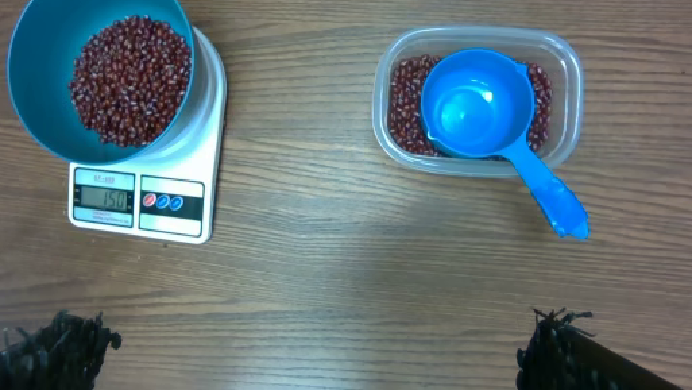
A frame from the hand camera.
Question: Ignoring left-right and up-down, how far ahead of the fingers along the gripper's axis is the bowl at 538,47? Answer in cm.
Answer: 29 centimeters

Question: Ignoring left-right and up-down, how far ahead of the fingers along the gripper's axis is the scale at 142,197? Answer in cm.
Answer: 32 centimeters

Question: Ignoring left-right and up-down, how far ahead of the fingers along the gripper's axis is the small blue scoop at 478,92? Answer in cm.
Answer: 32 centimeters

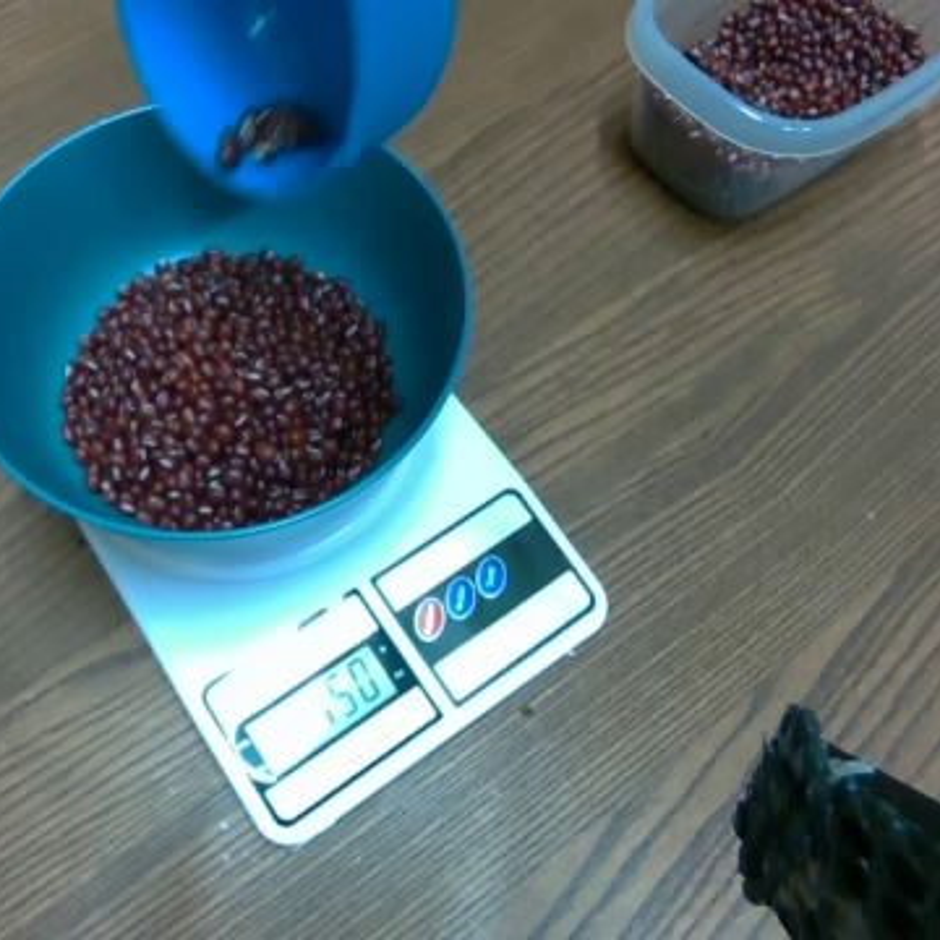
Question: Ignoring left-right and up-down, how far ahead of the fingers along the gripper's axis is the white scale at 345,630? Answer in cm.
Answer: 18 centimeters

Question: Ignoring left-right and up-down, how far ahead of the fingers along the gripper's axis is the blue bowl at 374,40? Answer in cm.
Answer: 14 centimeters

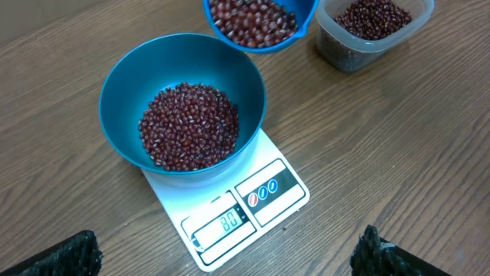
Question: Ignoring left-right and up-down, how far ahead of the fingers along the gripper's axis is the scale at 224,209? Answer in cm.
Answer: 18 centimeters

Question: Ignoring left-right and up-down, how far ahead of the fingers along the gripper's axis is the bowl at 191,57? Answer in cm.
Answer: 27 centimeters

